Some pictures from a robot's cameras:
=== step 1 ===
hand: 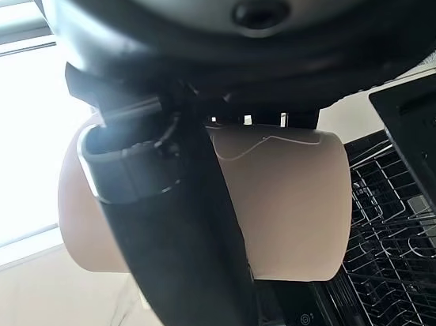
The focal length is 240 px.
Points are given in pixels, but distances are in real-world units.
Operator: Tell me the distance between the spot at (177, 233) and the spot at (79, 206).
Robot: It comes to 5.0 cm.
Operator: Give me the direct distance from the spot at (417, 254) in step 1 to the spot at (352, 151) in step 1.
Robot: Just about 22.8 cm.
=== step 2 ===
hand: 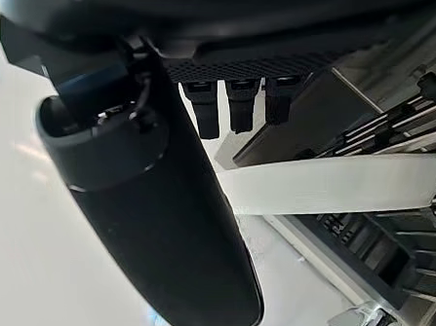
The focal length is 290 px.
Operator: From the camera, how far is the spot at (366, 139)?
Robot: About 23.9 cm from the camera.
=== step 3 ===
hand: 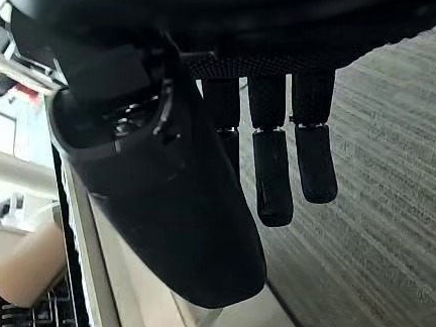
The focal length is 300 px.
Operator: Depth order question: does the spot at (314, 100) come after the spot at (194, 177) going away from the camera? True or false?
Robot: True
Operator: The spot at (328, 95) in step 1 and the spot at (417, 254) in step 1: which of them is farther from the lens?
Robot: The farther one is the spot at (417, 254) in step 1.
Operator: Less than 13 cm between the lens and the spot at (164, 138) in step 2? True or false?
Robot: True
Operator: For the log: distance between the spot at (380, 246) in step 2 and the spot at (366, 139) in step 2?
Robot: approx 21.1 cm
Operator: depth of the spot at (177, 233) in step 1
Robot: Maybe 6.1 cm.
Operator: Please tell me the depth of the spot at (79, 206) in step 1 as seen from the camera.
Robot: 9.0 cm from the camera.
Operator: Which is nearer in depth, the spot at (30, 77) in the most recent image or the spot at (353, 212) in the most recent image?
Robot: It's the spot at (353, 212) in the most recent image.
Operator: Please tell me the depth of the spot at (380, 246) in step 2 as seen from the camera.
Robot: 38.7 cm, roughly.
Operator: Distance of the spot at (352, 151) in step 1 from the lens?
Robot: The camera is 46.3 cm from the spot at (352, 151) in step 1.
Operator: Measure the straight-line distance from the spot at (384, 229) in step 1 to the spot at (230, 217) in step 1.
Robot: 49.5 cm
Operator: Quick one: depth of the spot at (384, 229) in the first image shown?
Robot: Close to 43.4 cm.
